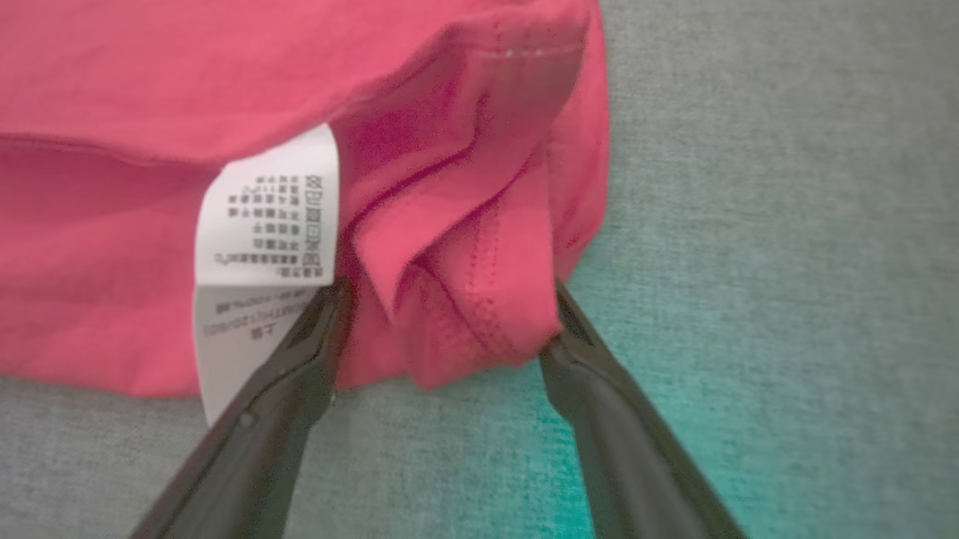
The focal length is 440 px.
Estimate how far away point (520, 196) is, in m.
0.096
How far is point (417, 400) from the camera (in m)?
0.102
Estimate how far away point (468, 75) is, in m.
0.085
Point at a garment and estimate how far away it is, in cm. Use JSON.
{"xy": [116, 37], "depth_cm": 14.6}
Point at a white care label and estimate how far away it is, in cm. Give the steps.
Pixel: (267, 215)
Opposite edges: (195, 271), (333, 275)
Size in the image = √((333 - 195)² + (275 - 271)²) = 138 px
Physical size ≈ 2.5 cm
Distance from the camera = focal length · physical size / size in the image = 440 · 2.5 / 138 = 8.0 cm
